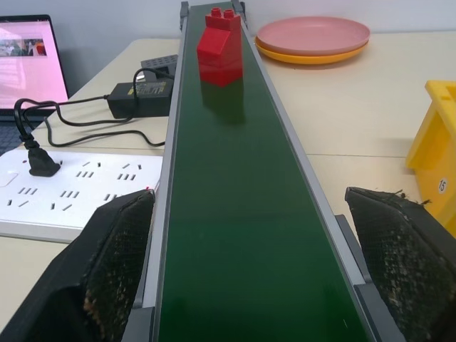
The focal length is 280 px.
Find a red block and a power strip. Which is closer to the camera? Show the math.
Red block: at (219, 50), depth ≈ 26.0 cm
Power strip: at (41, 208), depth ≈ 23.5 cm
Comparison: 23.5 < 26.0
Closer to the camera: power strip
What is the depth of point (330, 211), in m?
0.15
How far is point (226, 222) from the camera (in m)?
0.15
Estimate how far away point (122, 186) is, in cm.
24.8
